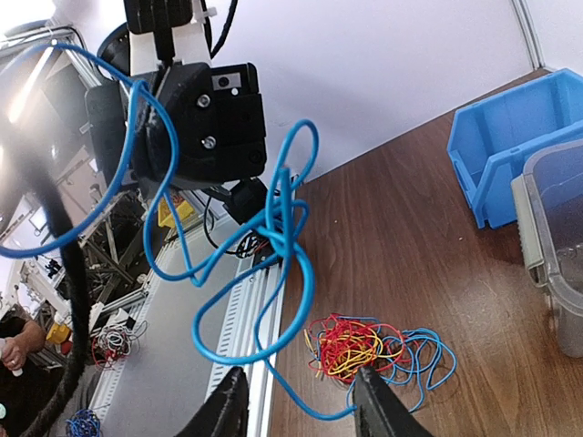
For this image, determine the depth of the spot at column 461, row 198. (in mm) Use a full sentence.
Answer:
The spot at column 461, row 198 sits 423 millimetres from the camera.
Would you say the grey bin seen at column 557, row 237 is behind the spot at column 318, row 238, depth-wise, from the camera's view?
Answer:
No.
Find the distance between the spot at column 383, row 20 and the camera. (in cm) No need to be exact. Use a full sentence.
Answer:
The spot at column 383, row 20 lies at roughly 57 centimetres from the camera.
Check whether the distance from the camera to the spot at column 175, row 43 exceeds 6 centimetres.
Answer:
Yes.
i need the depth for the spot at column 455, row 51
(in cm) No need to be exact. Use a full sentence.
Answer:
The z-distance from the camera to the spot at column 455, row 51 is 59 centimetres.
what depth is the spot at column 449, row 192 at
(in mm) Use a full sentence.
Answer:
The z-distance from the camera to the spot at column 449, row 192 is 447 millimetres.
